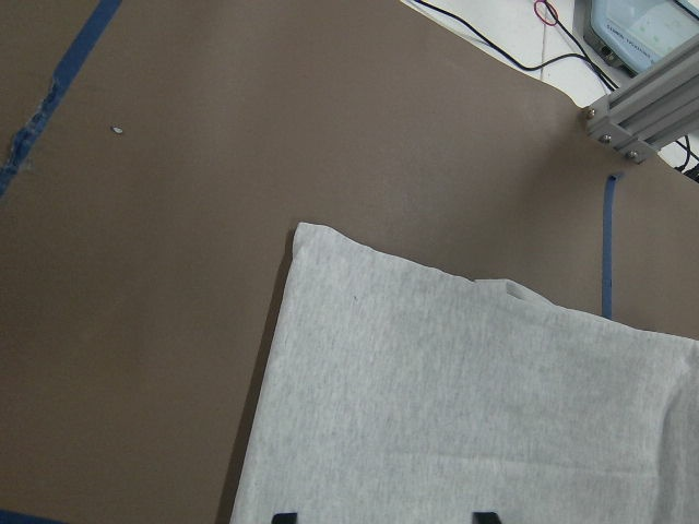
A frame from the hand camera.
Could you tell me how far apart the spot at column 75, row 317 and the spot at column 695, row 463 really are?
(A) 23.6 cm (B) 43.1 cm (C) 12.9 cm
B

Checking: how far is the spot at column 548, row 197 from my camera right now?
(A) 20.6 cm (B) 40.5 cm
B

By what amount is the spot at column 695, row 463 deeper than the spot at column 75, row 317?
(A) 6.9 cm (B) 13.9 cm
B

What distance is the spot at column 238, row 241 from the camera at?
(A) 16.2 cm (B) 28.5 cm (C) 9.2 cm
B

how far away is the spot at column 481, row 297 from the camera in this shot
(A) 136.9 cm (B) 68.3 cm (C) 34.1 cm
C

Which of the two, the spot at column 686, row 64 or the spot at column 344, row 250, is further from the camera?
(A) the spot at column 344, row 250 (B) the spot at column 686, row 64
B

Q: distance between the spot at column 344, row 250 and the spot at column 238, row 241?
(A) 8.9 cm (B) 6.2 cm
B

